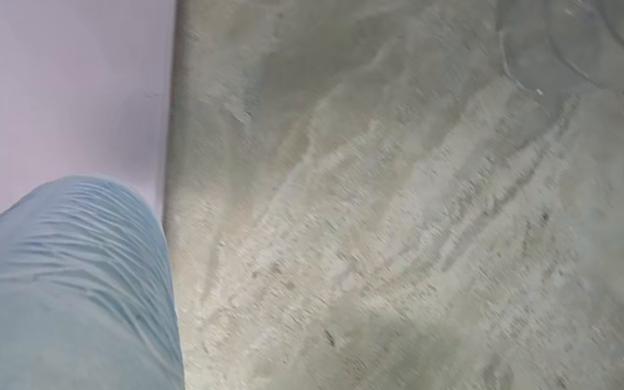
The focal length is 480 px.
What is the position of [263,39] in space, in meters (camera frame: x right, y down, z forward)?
(-0.032, -0.093, 0.311)

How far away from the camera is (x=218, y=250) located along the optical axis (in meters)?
0.30

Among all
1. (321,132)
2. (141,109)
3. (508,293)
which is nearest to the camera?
(141,109)

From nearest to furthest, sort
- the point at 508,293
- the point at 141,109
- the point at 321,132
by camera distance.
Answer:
the point at 141,109 → the point at 321,132 → the point at 508,293

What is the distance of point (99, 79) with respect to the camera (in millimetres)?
286

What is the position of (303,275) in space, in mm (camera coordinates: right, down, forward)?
(-7, 47, 313)

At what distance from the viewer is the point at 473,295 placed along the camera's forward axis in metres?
0.34

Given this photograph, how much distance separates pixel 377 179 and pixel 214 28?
0.14 metres

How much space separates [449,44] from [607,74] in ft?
0.32

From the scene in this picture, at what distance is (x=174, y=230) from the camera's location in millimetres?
294

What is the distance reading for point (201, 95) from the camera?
0.30 metres

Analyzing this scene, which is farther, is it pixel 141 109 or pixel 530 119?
pixel 530 119

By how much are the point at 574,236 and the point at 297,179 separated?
0.17 metres

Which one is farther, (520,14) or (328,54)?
(520,14)

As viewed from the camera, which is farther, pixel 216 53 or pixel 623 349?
pixel 623 349

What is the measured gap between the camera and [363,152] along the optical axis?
0.32 meters

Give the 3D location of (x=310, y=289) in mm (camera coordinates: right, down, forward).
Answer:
(-3, 55, 314)

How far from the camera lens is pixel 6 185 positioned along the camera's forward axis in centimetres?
27.1

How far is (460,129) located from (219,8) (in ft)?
0.55

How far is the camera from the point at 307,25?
0.32 m

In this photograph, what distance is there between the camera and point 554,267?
0.35 m

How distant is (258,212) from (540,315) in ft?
0.59

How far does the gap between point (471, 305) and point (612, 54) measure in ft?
0.56
